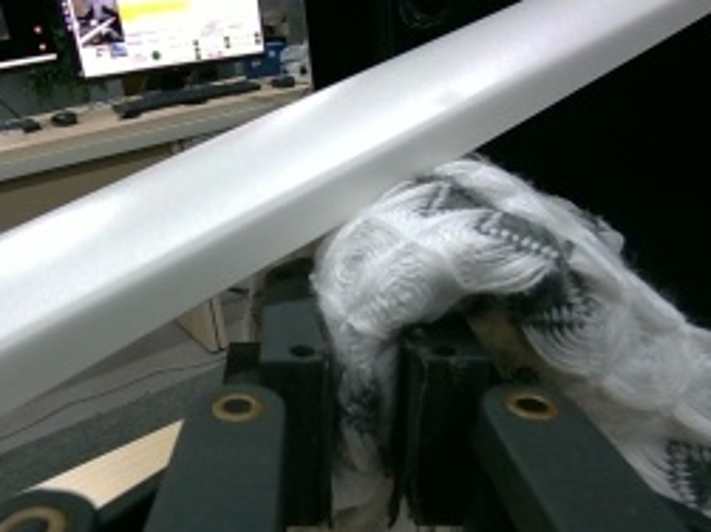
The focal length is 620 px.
How far away from the viewer does pixel 86,182 sit (centimeters)? Answer: ~151.3 centimeters
Distance of the black-and-white patterned cloth at 545,309 from the lens (centimeters)? Answer: ~8.5 centimeters
am i right that pixel 562,60 is further from camera than pixel 652,394
Write 1 for yes and 0 for no. Answer: 1
In this image, is pixel 437,386 over 3 centimeters away from the camera? Write 1 for yes and 0 for no. Answer: 1
Which is further off, pixel 403,476 or pixel 695,258? Answer: Pixel 695,258
Estimate the camera's range to pixel 182,21. I need it in centimeters. Answer: ~186.4 centimeters
